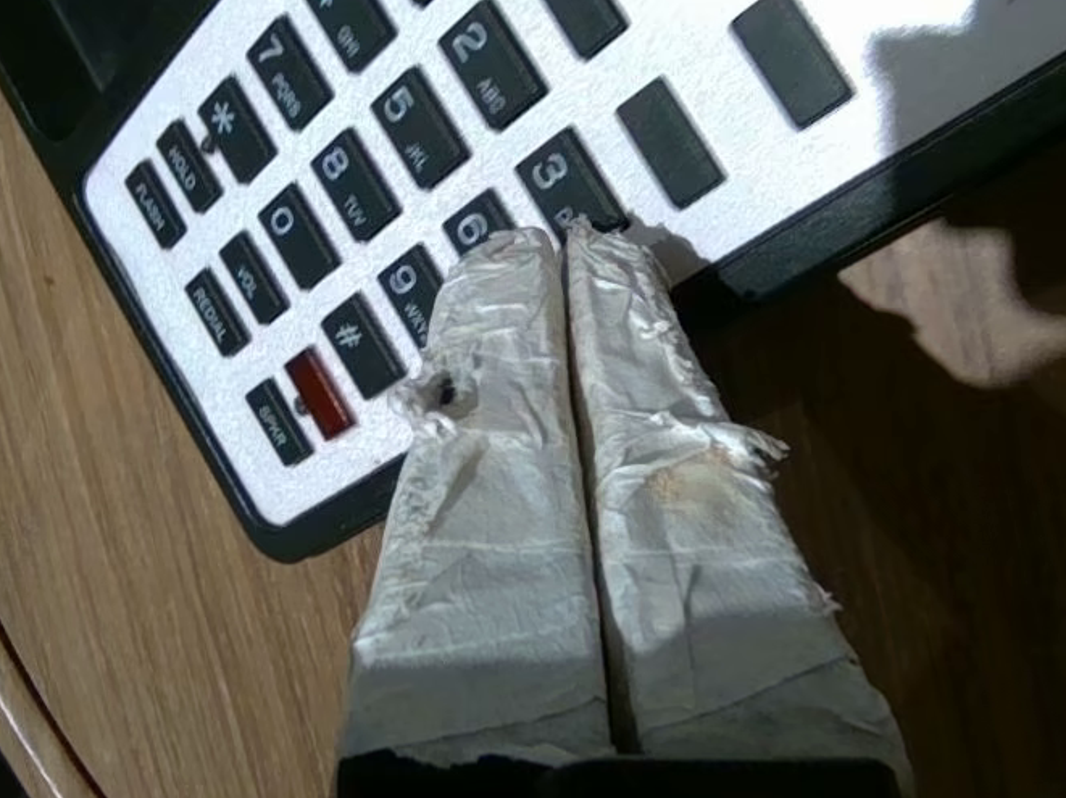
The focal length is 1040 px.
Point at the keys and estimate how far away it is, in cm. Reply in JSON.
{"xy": [397, 121], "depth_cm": 14.5}
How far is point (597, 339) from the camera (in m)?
0.100
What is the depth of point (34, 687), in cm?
28.7
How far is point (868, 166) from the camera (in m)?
0.112
